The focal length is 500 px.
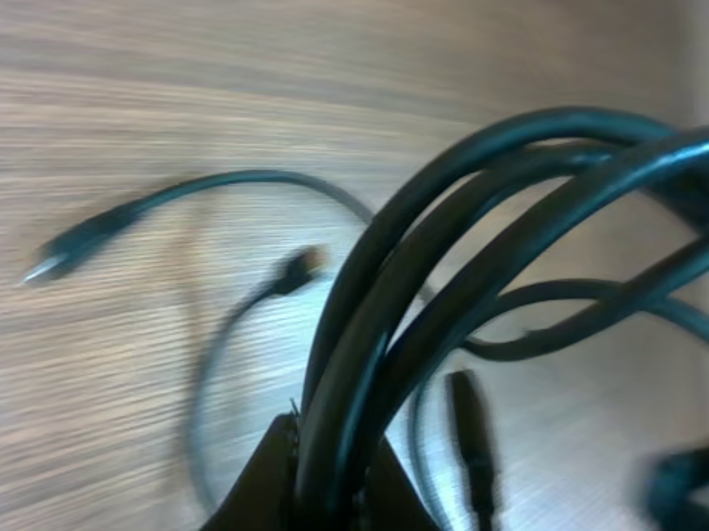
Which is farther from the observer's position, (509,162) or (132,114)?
(132,114)

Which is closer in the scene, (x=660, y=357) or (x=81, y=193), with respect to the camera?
(x=81, y=193)

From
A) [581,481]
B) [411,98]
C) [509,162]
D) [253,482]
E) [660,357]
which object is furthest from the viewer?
[660,357]

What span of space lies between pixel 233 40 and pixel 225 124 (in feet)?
0.14

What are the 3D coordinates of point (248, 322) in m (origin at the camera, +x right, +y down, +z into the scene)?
(-0.053, 0.028, 0.246)

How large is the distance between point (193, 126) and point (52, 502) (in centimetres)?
17.1

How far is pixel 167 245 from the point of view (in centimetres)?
22.2

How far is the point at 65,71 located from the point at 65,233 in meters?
0.07

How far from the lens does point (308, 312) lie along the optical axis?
26.9 cm

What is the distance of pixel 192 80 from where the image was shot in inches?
9.05

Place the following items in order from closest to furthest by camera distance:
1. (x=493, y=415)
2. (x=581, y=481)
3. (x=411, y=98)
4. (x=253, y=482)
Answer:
1. (x=253, y=482)
2. (x=411, y=98)
3. (x=493, y=415)
4. (x=581, y=481)

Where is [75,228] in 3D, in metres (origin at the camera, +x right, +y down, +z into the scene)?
(-0.115, -0.015, 0.197)

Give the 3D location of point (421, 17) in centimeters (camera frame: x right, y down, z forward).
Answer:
(4.4, -16.4, 33.0)

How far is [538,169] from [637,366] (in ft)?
1.72

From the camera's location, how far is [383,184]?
30.5 cm

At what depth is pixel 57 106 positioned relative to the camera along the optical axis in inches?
7.63

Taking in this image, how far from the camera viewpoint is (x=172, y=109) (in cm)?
22.4

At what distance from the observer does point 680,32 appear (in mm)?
617

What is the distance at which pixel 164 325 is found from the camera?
0.22m

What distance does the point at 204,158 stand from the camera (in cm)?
23.3

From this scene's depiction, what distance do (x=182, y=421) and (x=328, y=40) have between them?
21.7cm

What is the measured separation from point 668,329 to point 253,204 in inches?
21.01
